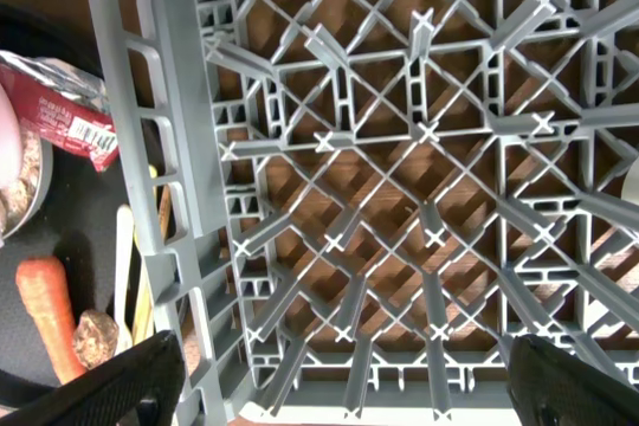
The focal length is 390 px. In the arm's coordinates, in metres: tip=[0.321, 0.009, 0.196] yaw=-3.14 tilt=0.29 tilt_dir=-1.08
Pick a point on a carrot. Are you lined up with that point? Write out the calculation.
Carrot: pixel (40, 273)
Spot straight below the gripper: (385, 211)
Offset right in the image ≈ -0.283 m
Offset up in the image ≈ -0.058 m
Image right, in the arm's axes = (cos(yaw), sin(yaw)) = (cos(-3.14), sin(-3.14)) = (-1.000, -0.002)
Image up, in the arm's axes = (-sin(yaw), cos(yaw)) = (0.002, -1.000)
Move = offset right × image right + offset up × image up = -0.283 × (-1.000, -0.002) + (-0.058) × (0.002, -1.000) = (0.283, 0.059) m
New position = tip + move = (0.321, 0.009) + (0.283, 0.059) = (0.604, 0.068) m
Length of the move = √(0.283² + 0.059²) = 0.289 m
Lined up (within 0.02 m)? 0.289 ≥ 0.02, so no
